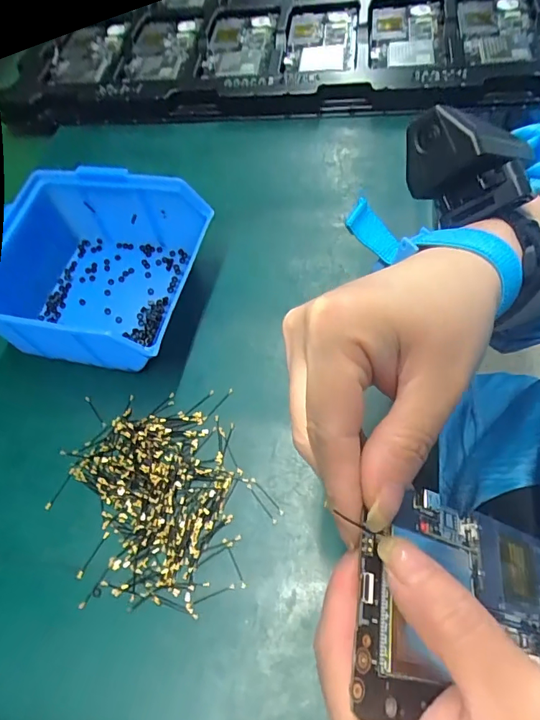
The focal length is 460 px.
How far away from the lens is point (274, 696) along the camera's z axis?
0.717 feet

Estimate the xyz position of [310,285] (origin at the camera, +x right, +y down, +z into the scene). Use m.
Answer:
(0.030, -0.056, 0.345)

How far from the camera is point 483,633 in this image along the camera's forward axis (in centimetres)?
12.0

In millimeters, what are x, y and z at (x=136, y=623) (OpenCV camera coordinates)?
(-70, 138, 240)

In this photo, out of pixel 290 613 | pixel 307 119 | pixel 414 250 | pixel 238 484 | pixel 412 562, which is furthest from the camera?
pixel 307 119

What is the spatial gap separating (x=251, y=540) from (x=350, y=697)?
13.5 centimetres

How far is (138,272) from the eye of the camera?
13.93 inches

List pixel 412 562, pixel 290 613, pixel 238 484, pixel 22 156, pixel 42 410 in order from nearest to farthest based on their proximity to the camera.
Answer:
pixel 412 562 → pixel 290 613 → pixel 238 484 → pixel 42 410 → pixel 22 156

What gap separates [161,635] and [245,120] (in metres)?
0.419

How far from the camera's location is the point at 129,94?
17.31 inches

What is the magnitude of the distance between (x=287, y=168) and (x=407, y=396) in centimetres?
30.0

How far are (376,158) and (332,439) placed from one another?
31.8 centimetres

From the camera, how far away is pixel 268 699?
218mm

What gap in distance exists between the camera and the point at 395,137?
400mm

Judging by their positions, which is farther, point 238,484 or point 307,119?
point 307,119

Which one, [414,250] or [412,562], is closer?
[412,562]

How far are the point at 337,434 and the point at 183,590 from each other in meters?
0.157

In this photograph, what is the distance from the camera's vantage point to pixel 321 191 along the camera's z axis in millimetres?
375

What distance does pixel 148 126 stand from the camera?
44.4 centimetres

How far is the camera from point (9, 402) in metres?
0.317

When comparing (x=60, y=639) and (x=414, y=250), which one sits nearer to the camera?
(x=414, y=250)

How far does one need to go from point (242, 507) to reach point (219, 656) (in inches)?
2.86

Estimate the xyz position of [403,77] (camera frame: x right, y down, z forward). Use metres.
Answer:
(0.125, -0.266, 0.429)
